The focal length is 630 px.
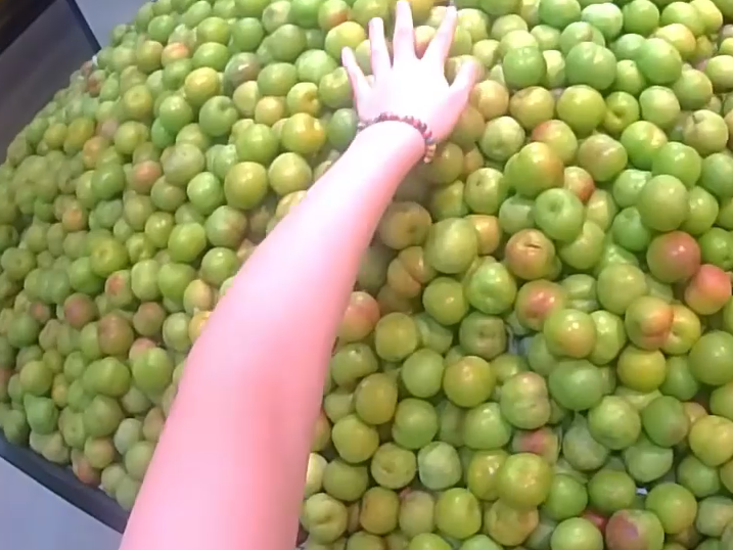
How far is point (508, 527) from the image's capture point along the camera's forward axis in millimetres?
431

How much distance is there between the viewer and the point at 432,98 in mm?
474

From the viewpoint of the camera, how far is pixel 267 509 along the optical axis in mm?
246

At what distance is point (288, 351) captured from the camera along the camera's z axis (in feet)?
0.980

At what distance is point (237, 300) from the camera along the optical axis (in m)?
0.299
